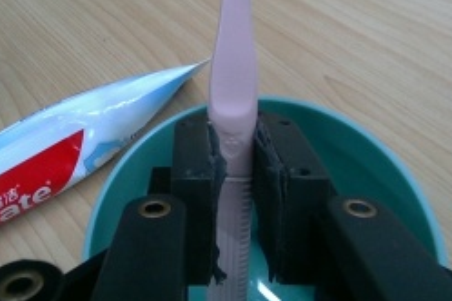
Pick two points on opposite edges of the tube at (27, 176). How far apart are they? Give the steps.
Physical span ≈ 4.4 cm
Endpoints: (2, 130), (42, 203)
Apparent span = sqrt((42 - 2)^2 + (203 - 130)^2) = 83 px
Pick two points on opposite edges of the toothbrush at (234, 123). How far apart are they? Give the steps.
Physical span ≈ 1.0 cm
Endpoints: (211, 123), (254, 123)
Apparent span = 254 - 211 = 43 px
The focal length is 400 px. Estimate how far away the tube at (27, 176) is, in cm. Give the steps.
Depth = focal length * physical span / apparent span = 400 * 4.4 / 83 = 21.2 cm
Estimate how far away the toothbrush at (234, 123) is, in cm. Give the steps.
Depth = focal length * physical span / apparent span = 400 * 1.0 / 43 = 9.3 cm
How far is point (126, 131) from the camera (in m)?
0.216
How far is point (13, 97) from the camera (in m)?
0.279
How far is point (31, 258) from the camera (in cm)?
20.8
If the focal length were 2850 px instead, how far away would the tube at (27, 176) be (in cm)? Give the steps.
Depth = focal length * physical span / apparent span = 2850 * 4.4 / 83 = 151.1 cm
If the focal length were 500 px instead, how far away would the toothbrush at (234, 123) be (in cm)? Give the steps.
Depth = focal length * physical span / apparent span = 500 * 1.0 / 43 = 11.6 cm
